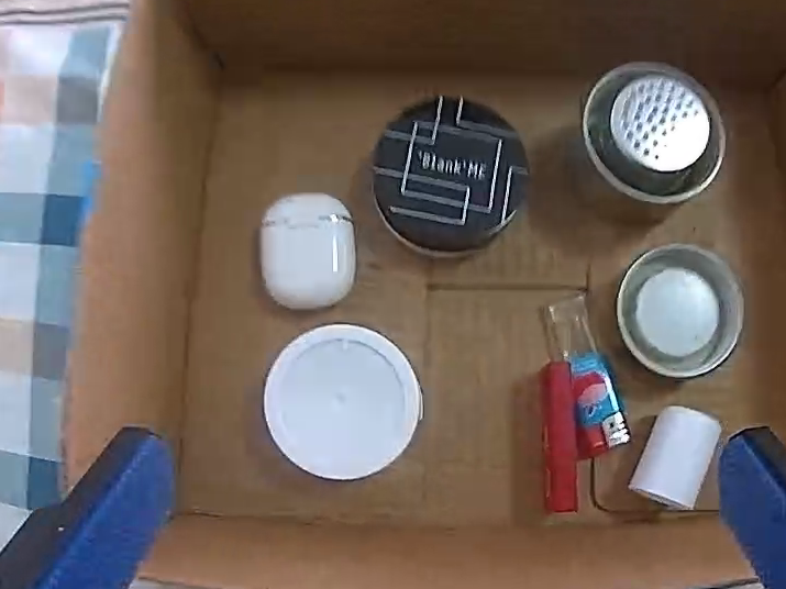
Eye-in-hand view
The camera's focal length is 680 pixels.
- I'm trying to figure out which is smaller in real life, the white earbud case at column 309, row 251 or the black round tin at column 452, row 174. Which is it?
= white earbud case
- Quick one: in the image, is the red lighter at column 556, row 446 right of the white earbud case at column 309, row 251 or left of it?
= right
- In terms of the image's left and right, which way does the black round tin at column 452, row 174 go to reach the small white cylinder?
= right
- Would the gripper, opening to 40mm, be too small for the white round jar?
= Yes
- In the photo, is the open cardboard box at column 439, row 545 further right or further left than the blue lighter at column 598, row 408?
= left
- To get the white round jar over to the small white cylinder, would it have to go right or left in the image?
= right
